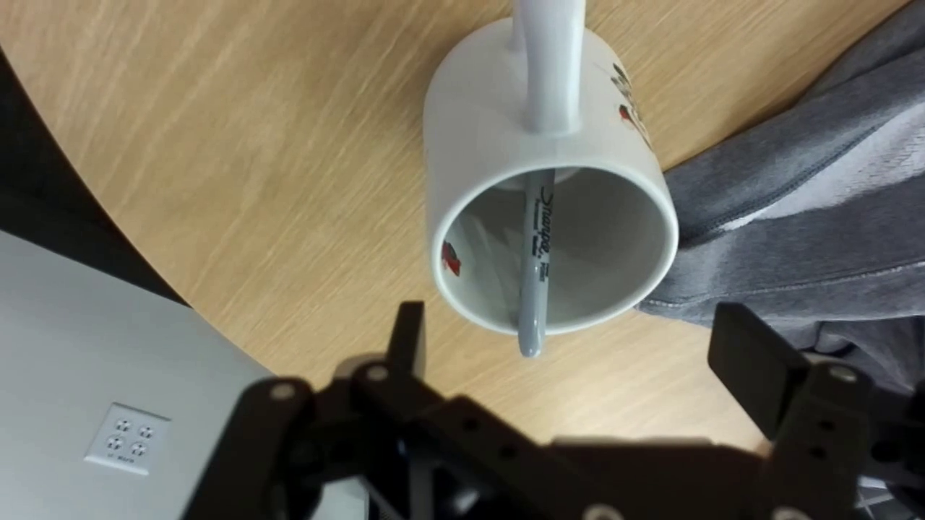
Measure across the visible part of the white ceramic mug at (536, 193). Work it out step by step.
Real span ≈ 13.3 cm
Endpoints: (477, 30), (585, 327)
Apparent span = √((585 − 477)² + (327 − 30)²) = 316 px
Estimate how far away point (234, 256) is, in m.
0.33
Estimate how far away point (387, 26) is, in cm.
23.3
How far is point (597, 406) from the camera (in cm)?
47.2
